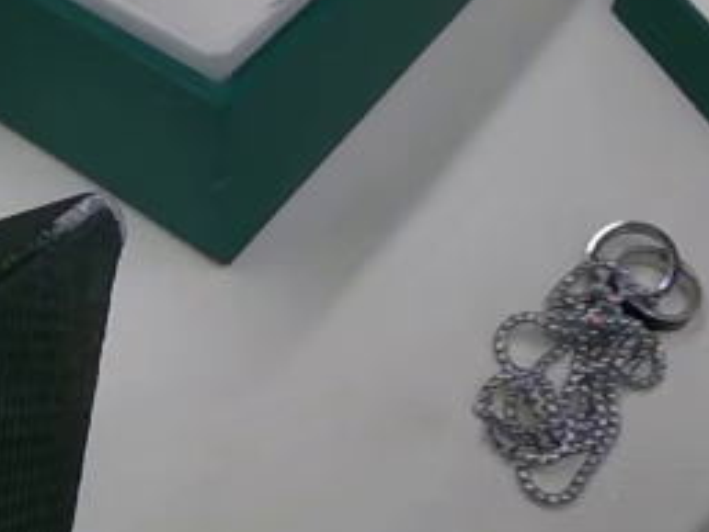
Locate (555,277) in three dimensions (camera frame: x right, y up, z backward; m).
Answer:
(0.047, -0.002, -0.249)

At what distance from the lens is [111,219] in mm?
104

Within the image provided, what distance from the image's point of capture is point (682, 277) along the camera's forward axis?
0.247m

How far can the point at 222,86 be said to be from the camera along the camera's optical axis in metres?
0.205

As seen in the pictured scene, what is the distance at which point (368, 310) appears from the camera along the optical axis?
24.0 cm

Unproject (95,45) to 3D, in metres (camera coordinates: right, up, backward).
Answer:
(-0.052, 0.044, -0.215)

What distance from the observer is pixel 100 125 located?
23.5 centimetres

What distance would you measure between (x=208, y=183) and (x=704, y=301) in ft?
0.378

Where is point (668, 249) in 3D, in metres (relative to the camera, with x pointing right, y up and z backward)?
(0.073, 0.004, -0.248)

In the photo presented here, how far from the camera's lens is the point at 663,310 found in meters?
0.242

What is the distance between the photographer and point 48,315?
0.085 m

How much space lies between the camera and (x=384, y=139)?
0.270 m

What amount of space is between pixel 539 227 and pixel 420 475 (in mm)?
70

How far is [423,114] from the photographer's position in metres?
0.275

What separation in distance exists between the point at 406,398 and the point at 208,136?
6.8 centimetres

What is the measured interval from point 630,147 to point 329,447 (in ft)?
0.373
